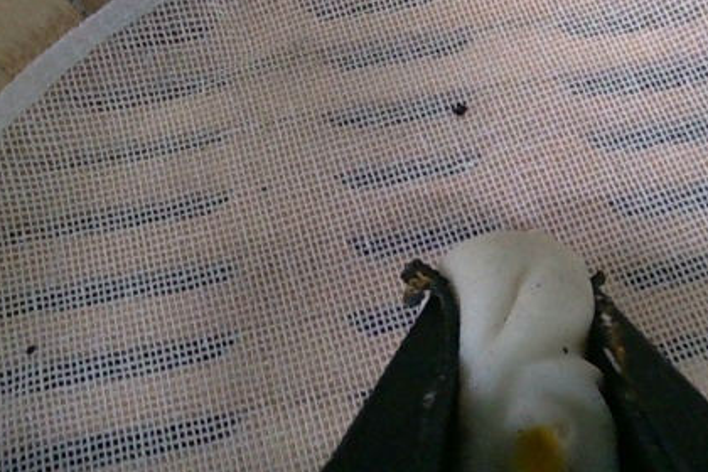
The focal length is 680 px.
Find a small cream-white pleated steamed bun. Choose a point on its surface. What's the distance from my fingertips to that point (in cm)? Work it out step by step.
Where the fingertips would meet: at (508, 313), depth ≈ 10.2 cm
Small cream-white pleated steamed bun: at (538, 461), depth ≈ 7.2 cm
Forward = object depth - fingertip depth = 7.2 - 10.2 = -3.0 cm
Right of the fingertips ≈ 0.1 cm
Down from the fingertips ≈ 1.0 cm
Total distance = sqrt(forward^2 + right^2 + down^2) = sqrt((-3.0)^2 + 0.1^2 + 1.0^2) = 3.2 cm
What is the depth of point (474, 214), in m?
0.126
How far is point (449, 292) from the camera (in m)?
0.089
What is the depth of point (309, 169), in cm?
12.8
